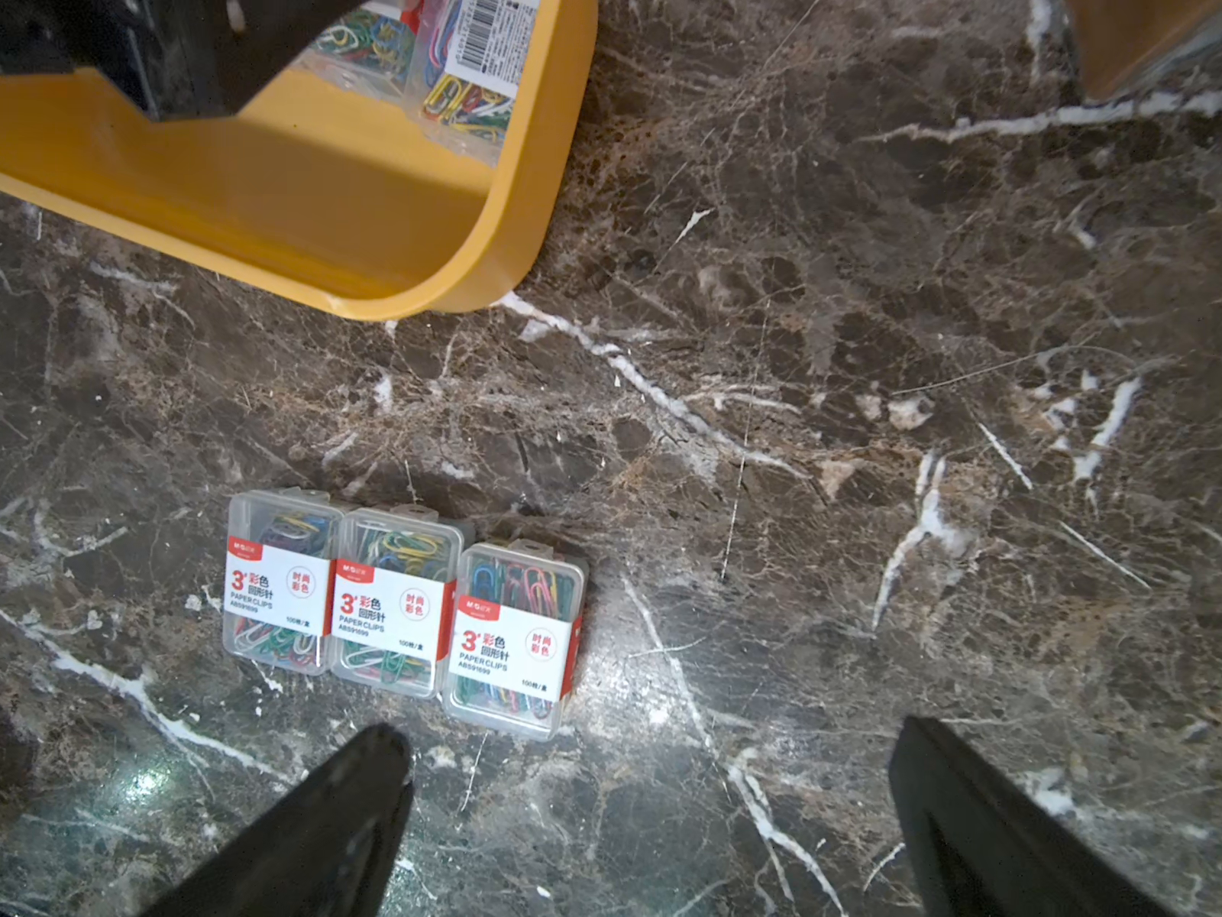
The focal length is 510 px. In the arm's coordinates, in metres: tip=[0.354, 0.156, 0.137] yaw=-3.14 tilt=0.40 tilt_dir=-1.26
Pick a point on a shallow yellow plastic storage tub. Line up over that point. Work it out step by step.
Shallow yellow plastic storage tub: pixel (305, 196)
Spot straight below the gripper: (692, 557)
Gap right in the picture ≈ -0.170 m
Gap up in the picture ≈ 0.144 m
Picture right, in the arm's axes = (cos(yaw), sin(yaw)) = (cos(-3.14), sin(-3.14)) = (-1.000, -0.002)
Picture up, in the arm's axes = (-sin(yaw), cos(yaw)) = (0.002, -1.000)
Move = gap right × picture right + gap up × picture up = -0.170 × (-1.000, -0.002) + 0.144 × (0.002, -1.000) = (0.170, -0.144) m
New position = tip + move = (0.354, 0.156) + (0.170, -0.144) = (0.524, 0.012) m
Length of the move = √(0.170² + (-0.144)²) = 0.223 m
Already lined up (within 0.02 m)? 0.223 ≥ 0.02, so no
